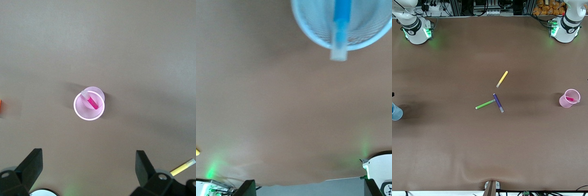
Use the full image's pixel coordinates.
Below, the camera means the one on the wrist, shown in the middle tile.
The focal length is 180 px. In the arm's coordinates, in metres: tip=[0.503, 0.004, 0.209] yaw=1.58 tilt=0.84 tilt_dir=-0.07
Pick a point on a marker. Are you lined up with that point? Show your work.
Marker: pixel (341, 25)
Spot straight below the gripper: (325, 42)
Error right in the image ≈ 0.020 m
Error up in the image ≈ 0.075 m
Image right, in the arm's axes = (cos(yaw), sin(yaw)) = (cos(1.58), sin(1.58)) = (-0.009, 1.000)
Image up, in the arm's axes = (-sin(yaw), cos(yaw)) = (-1.000, -0.009)
Move = error right × image right + error up × image up = 0.020 × (-0.009, 1.000) + 0.075 × (-1.000, -0.009) = (-0.075, 0.019) m
Goal = tip + move = (0.503, 0.004) + (-0.075, 0.019) = (0.428, 0.023) m
Length of the move = √((-0.075)² + 0.019²) = 0.077 m
Lined up (within 0.02 m)? 0.077 ≥ 0.02, so no
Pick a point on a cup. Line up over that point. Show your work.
Cup: pixel (311, 29)
Spot straight below the gripper: (325, 42)
Error right in the image ≈ -0.008 m
Error up in the image ≈ 0.072 m
Image right, in the arm's axes = (cos(yaw), sin(yaw)) = (cos(1.58), sin(1.58)) = (-0.009, 1.000)
Image up, in the arm's axes = (-sin(yaw), cos(yaw)) = (-1.000, -0.009)
Move = error right × image right + error up × image up = -0.008 × (-0.009, 1.000) + 0.072 × (-1.000, -0.009) = (-0.072, -0.009) m
Goal = tip + move = (0.503, 0.004) + (-0.072, -0.009) = (0.431, -0.005) m
Length of the move = √((-0.072)² + (-0.009)²) = 0.073 m
Lined up already (within 0.02 m)? 0.073 ≥ 0.02, so no
